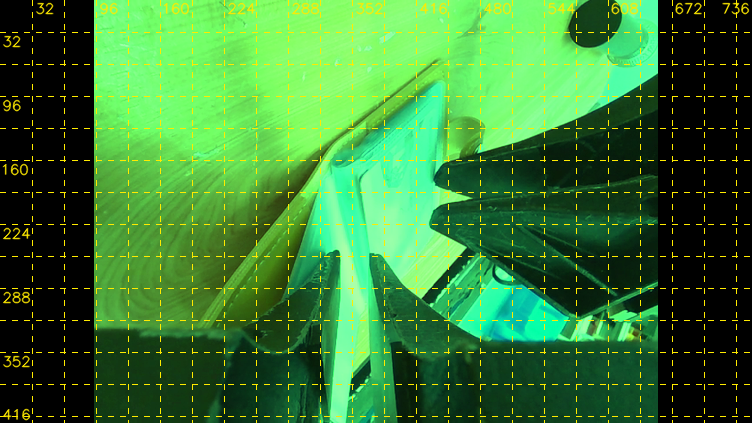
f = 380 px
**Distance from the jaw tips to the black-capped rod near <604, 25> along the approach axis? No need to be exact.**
21 centimeters.

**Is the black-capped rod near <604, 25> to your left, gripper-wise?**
No.

